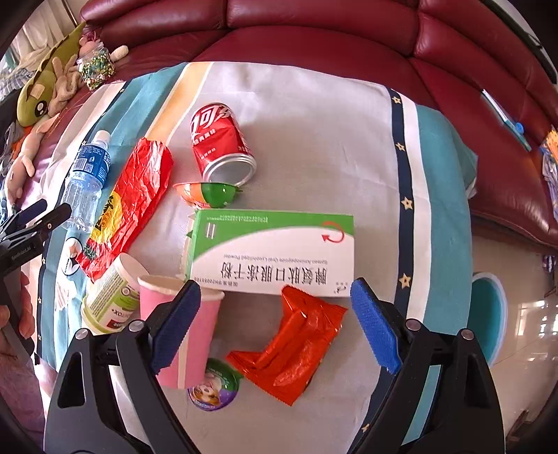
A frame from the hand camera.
The depth of the red can at pixel (220, 143) exceeds that of the orange snack packet at pixel (296, 349) by 3 centimetres.
Checking the pink paper cup at pixel (200, 331) against the green jelly cup at pixel (213, 194), the farther from the camera turns out to be the green jelly cup.
The depth of the purple lid at pixel (213, 388) is 15 centimetres.
Of the green-labelled tub at pixel (108, 297) and the surface at (343, 67), the camera is closer to the green-labelled tub at pixel (108, 297).
Of the surface at (315, 339) and the surface at (330, 189), the one nearer the lens is the surface at (315, 339).
When the surface at (196, 389) and the surface at (400, 141) are compared by camera distance, the farther is the surface at (400, 141).
